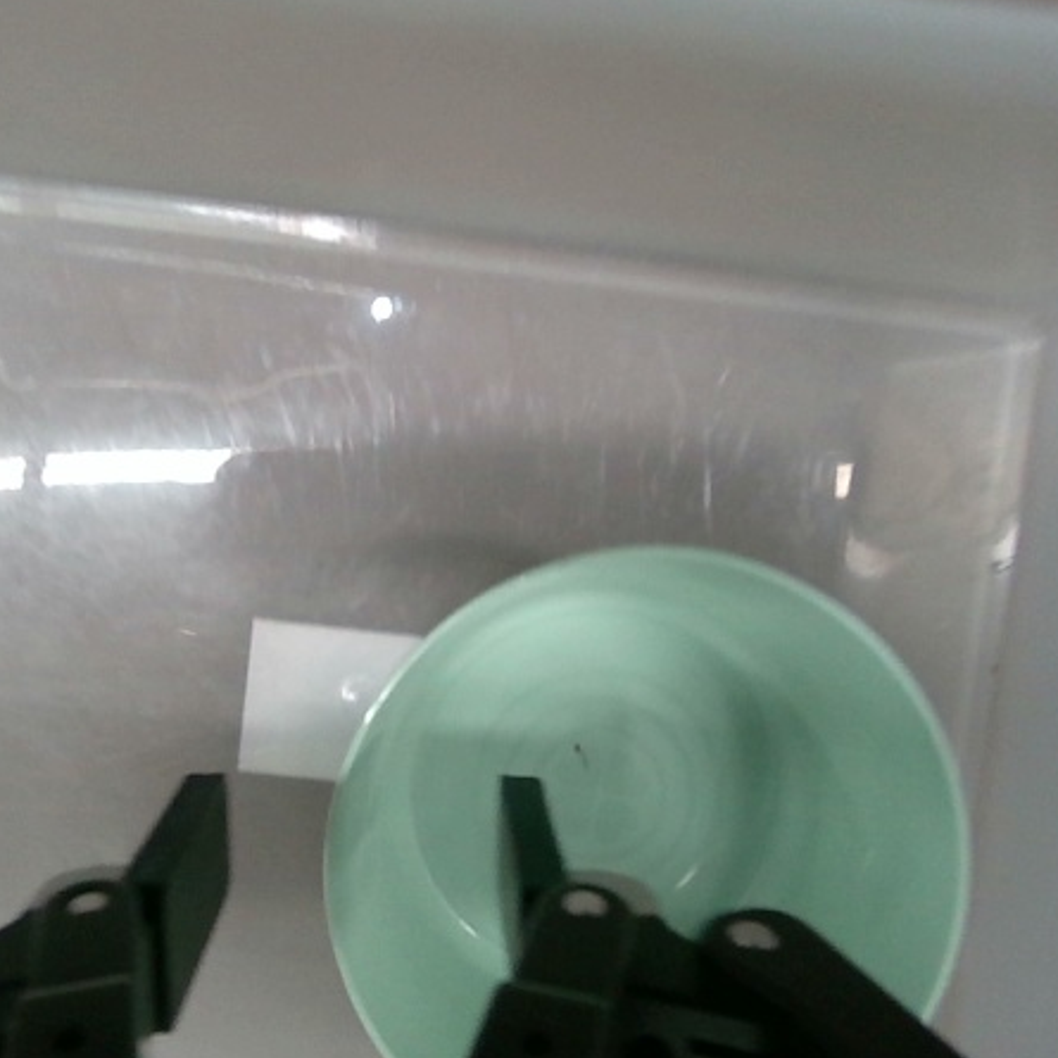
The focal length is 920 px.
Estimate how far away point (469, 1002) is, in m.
0.202
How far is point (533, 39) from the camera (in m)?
0.131
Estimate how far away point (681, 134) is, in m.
0.154
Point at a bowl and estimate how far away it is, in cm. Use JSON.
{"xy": [671, 764], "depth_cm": 21.8}
